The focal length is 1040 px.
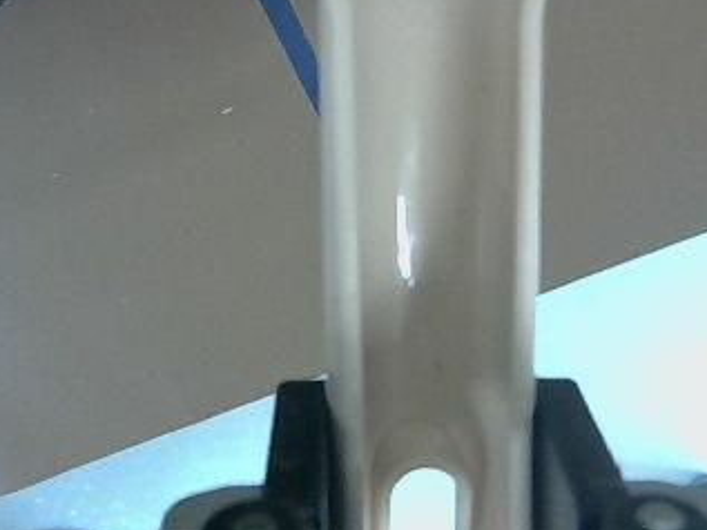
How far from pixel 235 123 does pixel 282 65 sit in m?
0.031

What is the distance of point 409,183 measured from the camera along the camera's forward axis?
14.7 cm

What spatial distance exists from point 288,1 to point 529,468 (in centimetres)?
25.9

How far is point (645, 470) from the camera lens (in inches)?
58.98

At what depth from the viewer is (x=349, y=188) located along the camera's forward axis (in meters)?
0.148

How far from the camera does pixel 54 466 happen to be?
1.661ft

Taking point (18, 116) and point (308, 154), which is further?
point (308, 154)

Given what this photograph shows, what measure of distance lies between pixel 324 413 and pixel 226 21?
0.257 meters

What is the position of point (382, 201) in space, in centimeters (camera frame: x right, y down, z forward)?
(0.4, -0.9, 14.8)

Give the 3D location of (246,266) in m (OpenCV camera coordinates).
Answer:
(-0.046, 0.000, 0.446)

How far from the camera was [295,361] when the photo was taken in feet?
1.586

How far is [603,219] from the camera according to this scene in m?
0.453

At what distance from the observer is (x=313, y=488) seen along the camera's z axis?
0.125 meters

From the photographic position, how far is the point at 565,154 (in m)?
0.431

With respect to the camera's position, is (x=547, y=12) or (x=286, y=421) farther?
(x=547, y=12)

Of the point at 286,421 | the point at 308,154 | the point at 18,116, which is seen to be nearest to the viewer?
the point at 286,421

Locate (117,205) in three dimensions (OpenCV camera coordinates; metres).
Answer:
(-0.095, -0.024, 0.419)

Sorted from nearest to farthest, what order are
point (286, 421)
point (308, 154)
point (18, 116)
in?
point (286, 421), point (18, 116), point (308, 154)

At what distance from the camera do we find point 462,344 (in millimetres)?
151

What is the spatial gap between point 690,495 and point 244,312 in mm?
350

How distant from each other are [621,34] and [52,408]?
299 millimetres

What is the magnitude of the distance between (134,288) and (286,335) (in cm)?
7.2

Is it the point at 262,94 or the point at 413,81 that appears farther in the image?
the point at 262,94
